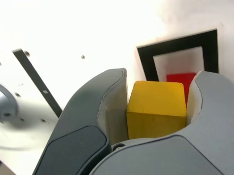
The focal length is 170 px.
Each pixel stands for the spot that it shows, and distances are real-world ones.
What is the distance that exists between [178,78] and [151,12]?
95 millimetres

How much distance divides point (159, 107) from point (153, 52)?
0.13m

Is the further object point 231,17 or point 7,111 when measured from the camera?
point 7,111

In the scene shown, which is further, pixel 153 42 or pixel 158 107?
pixel 153 42

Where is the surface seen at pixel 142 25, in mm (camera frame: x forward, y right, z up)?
(211, 31, 76)

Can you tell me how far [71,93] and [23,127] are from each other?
173 millimetres

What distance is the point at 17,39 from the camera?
262 millimetres

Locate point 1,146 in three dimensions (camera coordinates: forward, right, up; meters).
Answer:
(0.461, -0.298, -0.152)

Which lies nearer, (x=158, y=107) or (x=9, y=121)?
(x=158, y=107)

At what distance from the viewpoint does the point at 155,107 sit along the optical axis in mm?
114

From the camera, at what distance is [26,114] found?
0.36 metres

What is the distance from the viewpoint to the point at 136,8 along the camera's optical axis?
0.20 metres

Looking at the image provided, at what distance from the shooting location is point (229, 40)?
0.20 m

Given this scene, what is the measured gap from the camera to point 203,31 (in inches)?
7.86

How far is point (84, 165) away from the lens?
2.44 inches

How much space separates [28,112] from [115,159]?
1.139ft

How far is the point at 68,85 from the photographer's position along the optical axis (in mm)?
293

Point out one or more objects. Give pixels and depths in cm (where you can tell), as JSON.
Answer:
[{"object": "yellow cube", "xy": [155, 109], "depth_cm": 11.3}, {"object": "red cube", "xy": [181, 81]}]
